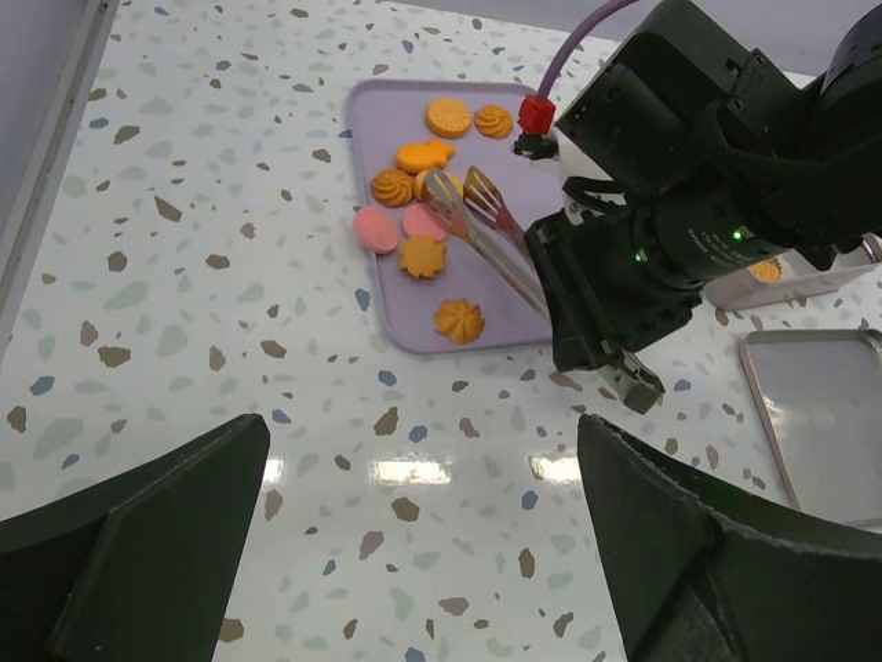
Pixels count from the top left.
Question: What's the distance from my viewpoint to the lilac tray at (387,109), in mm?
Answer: The lilac tray at (387,109) sits about 553 millimeters away.

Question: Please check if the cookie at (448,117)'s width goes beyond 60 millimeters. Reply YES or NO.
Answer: NO

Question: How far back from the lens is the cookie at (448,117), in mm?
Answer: 549 millimeters or so.

